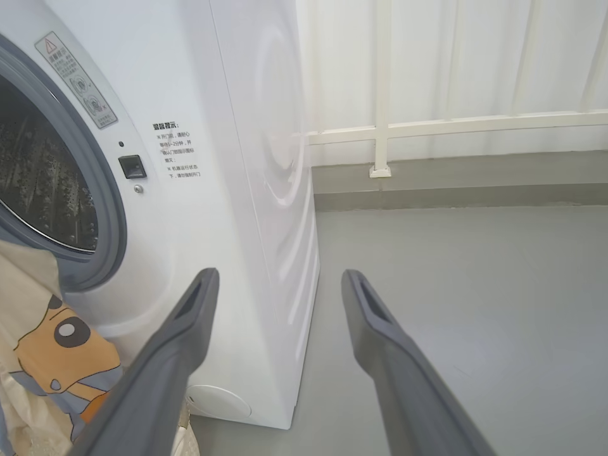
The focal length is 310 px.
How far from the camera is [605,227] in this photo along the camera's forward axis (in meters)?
0.896

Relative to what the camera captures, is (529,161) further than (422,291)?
Yes

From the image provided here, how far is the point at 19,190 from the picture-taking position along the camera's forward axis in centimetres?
46.0

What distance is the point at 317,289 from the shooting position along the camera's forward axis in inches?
32.23

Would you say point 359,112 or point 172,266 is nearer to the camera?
point 172,266

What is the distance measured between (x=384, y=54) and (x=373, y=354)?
1.129m

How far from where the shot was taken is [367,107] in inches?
44.44

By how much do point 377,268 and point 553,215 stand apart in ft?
1.882

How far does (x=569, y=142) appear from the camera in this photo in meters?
1.153

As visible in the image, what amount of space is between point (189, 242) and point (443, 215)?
0.953 metres

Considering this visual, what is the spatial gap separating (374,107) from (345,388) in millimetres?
924

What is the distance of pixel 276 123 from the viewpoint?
0.425m

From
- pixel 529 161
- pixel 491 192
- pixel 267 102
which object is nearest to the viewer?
pixel 267 102

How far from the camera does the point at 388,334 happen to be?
0.079 metres

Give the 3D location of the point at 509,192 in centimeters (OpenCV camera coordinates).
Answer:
(63.7, -10.9, 103.2)

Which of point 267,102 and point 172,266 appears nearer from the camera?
point 172,266

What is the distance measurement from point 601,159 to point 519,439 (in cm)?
106.8

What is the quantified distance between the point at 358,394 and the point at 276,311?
10.40 inches

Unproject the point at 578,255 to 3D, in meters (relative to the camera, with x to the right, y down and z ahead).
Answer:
(0.674, 0.069, 0.806)

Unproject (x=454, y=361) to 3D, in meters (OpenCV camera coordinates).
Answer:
(0.280, 0.250, 0.584)

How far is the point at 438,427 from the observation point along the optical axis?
0.191 feet

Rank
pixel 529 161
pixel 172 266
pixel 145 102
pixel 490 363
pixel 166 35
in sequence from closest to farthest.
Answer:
pixel 166 35
pixel 145 102
pixel 172 266
pixel 490 363
pixel 529 161

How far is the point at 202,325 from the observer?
0.271 ft
